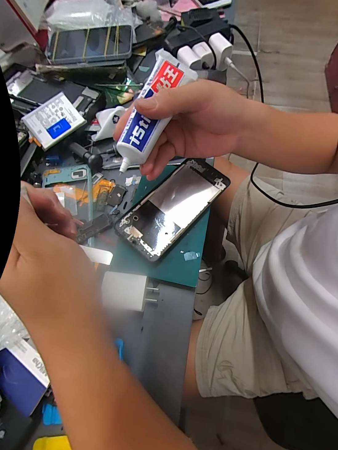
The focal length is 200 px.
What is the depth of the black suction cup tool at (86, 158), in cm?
32.0
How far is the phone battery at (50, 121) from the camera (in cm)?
31.0
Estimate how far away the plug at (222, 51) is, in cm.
38.8
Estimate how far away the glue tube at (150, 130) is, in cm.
19.5
